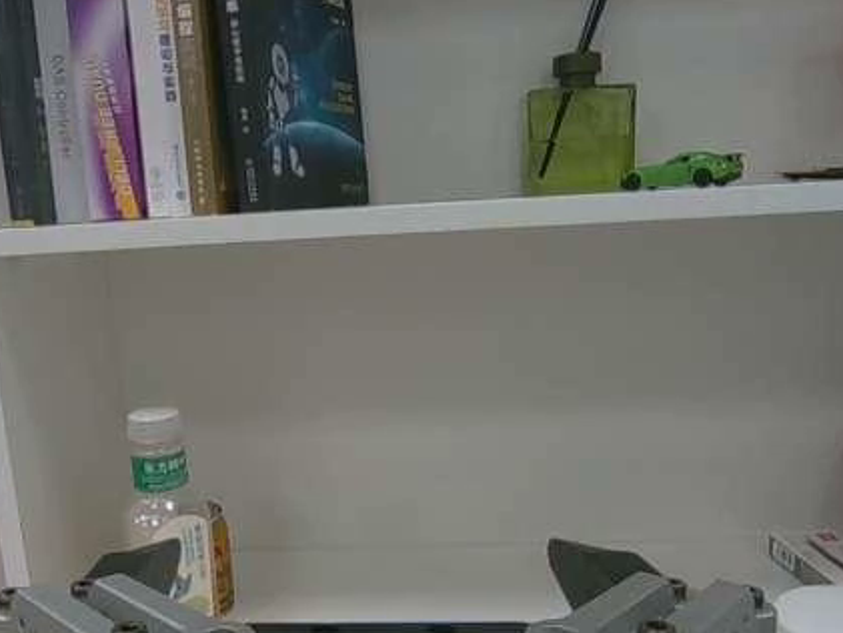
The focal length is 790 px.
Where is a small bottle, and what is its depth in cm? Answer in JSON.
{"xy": [587, 157], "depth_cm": 64.5}
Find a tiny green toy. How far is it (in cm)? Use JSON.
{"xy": [667, 173], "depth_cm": 51.9}
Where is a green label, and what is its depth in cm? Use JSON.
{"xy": [147, 467], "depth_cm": 50.5}
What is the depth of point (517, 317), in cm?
71.3
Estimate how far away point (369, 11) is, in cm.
66.2
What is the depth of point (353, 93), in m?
0.655
